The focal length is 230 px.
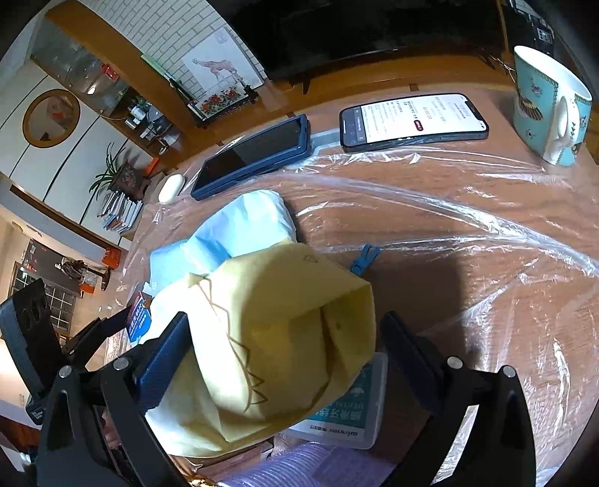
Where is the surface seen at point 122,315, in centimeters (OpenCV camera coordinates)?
(-17.8, 6.8, 19.4)

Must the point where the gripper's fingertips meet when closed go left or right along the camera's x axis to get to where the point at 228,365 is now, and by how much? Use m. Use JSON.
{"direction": "left", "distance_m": 0.022}

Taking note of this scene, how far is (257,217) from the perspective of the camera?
0.501 ft

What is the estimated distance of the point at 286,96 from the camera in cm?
92.9

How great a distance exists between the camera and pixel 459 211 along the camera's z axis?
119mm

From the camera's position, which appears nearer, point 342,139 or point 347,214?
point 347,214

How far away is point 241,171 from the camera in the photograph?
0.225m

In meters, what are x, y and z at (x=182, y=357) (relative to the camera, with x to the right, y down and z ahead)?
(-0.048, 0.047, 0.089)

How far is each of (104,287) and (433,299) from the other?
352.3 cm

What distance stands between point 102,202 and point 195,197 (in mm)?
1596

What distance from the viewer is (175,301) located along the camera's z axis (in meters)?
0.109

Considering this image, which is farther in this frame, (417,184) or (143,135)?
(143,135)

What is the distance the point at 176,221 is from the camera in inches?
11.35

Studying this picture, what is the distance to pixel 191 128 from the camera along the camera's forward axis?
139.1 cm

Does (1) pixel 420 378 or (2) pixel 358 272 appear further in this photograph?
(2) pixel 358 272

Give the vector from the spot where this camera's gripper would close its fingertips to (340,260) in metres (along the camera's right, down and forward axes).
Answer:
(0.034, -0.031, 0.023)

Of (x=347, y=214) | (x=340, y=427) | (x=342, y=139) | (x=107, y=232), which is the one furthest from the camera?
(x=107, y=232)

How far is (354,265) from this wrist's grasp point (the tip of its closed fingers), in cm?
5.2

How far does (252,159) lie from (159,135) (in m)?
1.743

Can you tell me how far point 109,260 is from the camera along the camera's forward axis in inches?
93.23

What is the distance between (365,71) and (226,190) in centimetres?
95.4

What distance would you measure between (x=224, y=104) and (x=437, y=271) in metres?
1.406

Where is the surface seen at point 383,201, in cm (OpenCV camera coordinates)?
(6.8, -3.6, 15.1)

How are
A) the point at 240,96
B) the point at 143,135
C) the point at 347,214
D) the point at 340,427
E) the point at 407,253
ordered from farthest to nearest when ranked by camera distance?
the point at 143,135 → the point at 240,96 → the point at 347,214 → the point at 407,253 → the point at 340,427

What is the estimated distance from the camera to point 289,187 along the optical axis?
0.202 m

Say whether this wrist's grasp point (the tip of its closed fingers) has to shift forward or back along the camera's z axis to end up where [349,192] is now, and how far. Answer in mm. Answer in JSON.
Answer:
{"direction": "forward", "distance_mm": 40}

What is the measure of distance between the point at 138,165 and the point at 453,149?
2.039 metres
